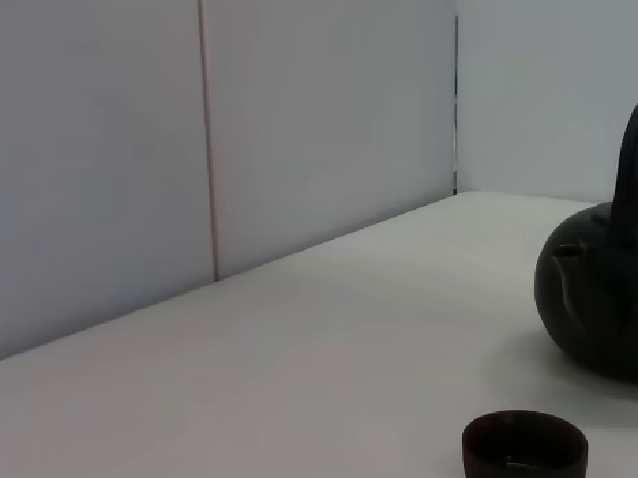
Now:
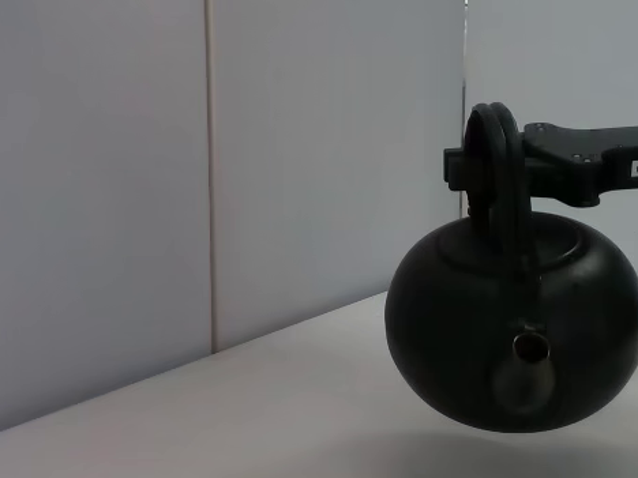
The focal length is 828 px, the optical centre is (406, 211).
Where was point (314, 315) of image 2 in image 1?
[314, 244]
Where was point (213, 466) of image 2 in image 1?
[219, 381]
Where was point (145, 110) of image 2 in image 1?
[140, 42]
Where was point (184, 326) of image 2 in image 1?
[188, 254]
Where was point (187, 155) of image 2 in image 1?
[183, 87]
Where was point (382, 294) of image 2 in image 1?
[380, 223]
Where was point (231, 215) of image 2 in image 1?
[229, 146]
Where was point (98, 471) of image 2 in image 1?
[111, 387]
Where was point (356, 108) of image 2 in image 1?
[350, 38]
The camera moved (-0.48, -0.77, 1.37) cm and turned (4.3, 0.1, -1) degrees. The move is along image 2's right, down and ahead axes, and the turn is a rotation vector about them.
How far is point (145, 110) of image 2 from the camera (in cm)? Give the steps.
Match in image 1: (140, 42)
Lens distortion: small
With the camera's turn undone = (140, 42) rotated by (-4.3, -0.1, 1) degrees = (144, 101)
Disparity in y = 101 - 110 = -9 px, too small to triangulate
Estimated depth ~ 55.8 cm
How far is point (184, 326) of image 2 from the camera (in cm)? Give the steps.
Match in image 1: (188, 254)
Lens distortion: small
With the camera's turn undone = (188, 254) rotated by (-4.3, -0.1, 1) degrees = (184, 313)
Disparity in y = 313 - 326 = -13 px
Pixels from centre = 313 - 211 = 102 px
Depth = (focal length * move down - pixels from centre * move ahead) / disparity = (828 * (-0.77) - 102 * 1.37) / (-13) = (-637.56 - 139.74) / (-13) = -777.3 / (-13) = 59.8 cm
